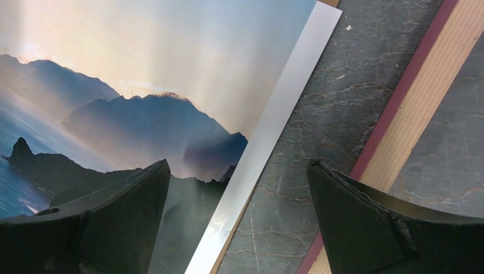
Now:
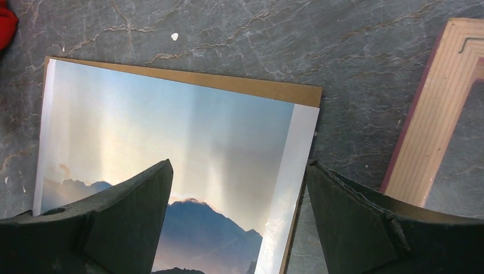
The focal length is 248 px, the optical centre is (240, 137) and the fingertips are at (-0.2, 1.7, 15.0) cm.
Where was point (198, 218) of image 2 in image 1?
[175, 116]
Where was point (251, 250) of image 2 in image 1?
[232, 153]
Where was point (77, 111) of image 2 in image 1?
out of view
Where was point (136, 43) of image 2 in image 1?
out of view
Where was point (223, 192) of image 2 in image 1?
[211, 89]
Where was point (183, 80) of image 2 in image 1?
out of view
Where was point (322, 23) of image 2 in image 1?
out of view
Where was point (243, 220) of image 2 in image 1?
[229, 122]
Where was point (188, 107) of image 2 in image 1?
out of view
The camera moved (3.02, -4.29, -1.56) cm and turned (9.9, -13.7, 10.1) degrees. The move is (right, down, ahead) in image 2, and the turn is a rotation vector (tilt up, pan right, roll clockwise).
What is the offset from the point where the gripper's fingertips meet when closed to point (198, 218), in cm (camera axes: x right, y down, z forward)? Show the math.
Same point in image 1: (175, 116)
Lens distortion: small
Corrected for the turn = (175, 116) rotated by (-9.9, 13.7, -10.1) degrees = (237, 165)
Parallax in y = 165 − 218 = -53 px
Pixels from centre = 165 − 137 = 28 px
Depth = (focal length × move down − pixels from centre × move ahead) / parallax = (248 × (-4.29) − 28 × (-1.56)) / (-53) = (-1063.92 − (-43.68)) / (-53) = -1020.24 / (-53) = 19.2 cm
Right of the camera = (x − centre x) × depth / focal length = (198 − 240) × 19.2 / 248 = -3.3 cm
Down from the camera = (y − centre y) × depth / focal length = (218 − 137) × 19.2 / 248 = 6.3 cm
From the fingertips = (right, down, depth) − fingertips = (-3.3, 6.3, 19.2) − (-0.2, 1.7, 15.0) = (-3.1, 4.6, 4.2) cm
Between the fingers? no
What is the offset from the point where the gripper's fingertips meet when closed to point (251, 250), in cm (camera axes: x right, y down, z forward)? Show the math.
Same point in image 1: (232, 153)
Lens distortion: small
Corrected for the turn = (232, 153) rotated by (-9.9, 13.7, -10.1) degrees = (300, 194)
Parallax in y = 194 − 250 = -56 px
Pixels from centre = 194 − 137 = 57 px
Depth = (focal length × move down − pixels from centre × move ahead) / parallax = (248 × (-4.29) − 57 × (-1.56)) / (-56) = (-1063.92 − (-88.92)) / (-56) = -975 / (-56) = 17.4 cm
Right of the camera = (x − centre x) × depth / focal length = (251 − 240) × 17.4 / 248 = 0.8 cm
Down from the camera = (y − centre y) × depth / focal length = (250 − 137) × 17.4 / 248 = 7.9 cm
From the fingertips = (right, down, depth) − fingertips = (0.8, 7.9, 17.4) − (-0.2, 1.7, 15.0) = (1.0, 6.2, 2.4) cm
Between the fingers? no
